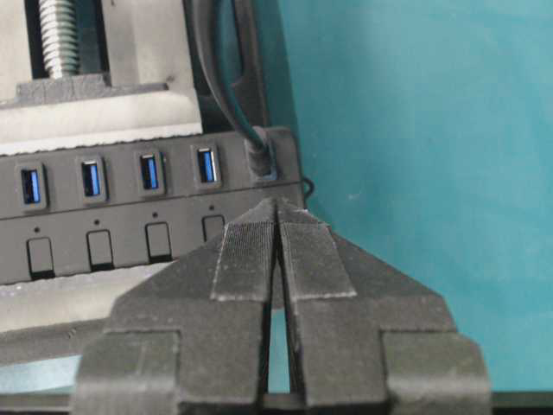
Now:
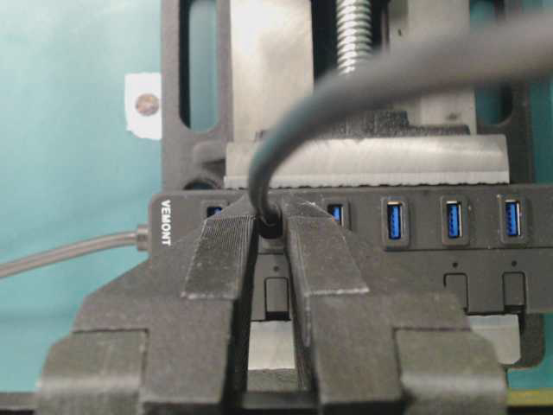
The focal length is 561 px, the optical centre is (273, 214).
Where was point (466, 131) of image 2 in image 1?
[164, 89]
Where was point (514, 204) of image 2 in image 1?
[208, 152]
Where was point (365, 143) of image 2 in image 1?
[59, 107]
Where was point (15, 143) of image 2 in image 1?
out of view
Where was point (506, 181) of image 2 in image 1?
[200, 131]
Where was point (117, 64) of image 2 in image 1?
out of view
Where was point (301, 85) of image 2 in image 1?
[16, 60]
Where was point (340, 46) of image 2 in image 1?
[41, 18]
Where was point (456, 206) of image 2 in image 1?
[152, 159]
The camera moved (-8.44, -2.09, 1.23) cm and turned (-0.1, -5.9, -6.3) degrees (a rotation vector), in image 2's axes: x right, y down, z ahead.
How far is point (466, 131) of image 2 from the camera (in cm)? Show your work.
Match in image 1: (164, 89)
Lens distortion: small
Without the rotation = (164, 89) rotated by (0.1, 5.9, 6.3) degrees = (237, 82)
Parallax in x = 237 − 466 = -229 px
Pixels from centre = 237 − 273 = -36 px
Depth = (focal length × move right − pixels from centre × move ahead) ÷ parallax = (561 × (-8.44) − (-36) × 1.23) ÷ (-229) = (-4734.84 − (-44.28)) ÷ (-229) = -4690.56 ÷ (-229) = 20.5 cm
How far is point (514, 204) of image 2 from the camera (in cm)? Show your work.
Match in image 1: (208, 152)
Lens distortion: small
Without the rotation = (208, 152) rotated by (0.1, 5.9, 6.3) degrees = (273, 148)
Parallax in x = 273 − 514 = -241 px
Pixels from centre = 273 − 273 = 0 px
Depth = (focal length × move right − pixels from centre × move ahead) ÷ parallax = (561 × (-8.44) − 0 × 1.23) ÷ (-241) = (-4734.84 − 0) ÷ (-241) = -4734.84 ÷ (-241) = 19.6 cm
